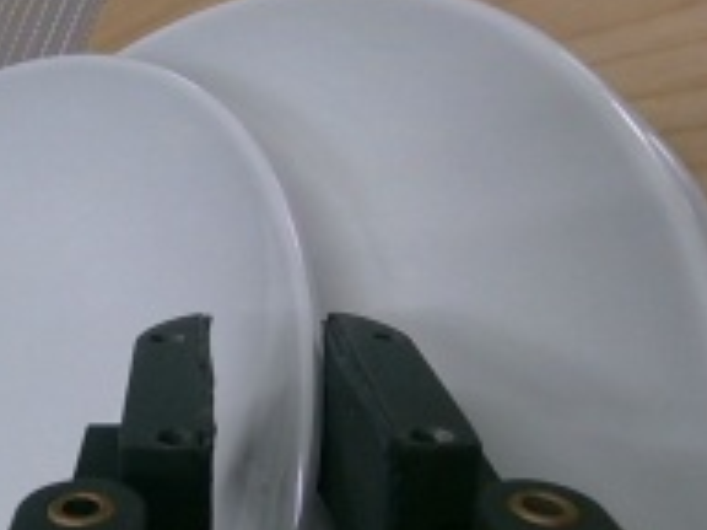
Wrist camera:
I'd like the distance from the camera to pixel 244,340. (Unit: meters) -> Around 0.112m.
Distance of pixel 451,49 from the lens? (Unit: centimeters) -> Depth: 13.8cm.
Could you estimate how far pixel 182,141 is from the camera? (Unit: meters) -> Approximately 0.146m.
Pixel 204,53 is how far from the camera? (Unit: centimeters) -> Its depth is about 17.2cm.
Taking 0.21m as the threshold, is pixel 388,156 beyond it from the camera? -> no
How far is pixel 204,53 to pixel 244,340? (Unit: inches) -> They're about 3.3in apart.
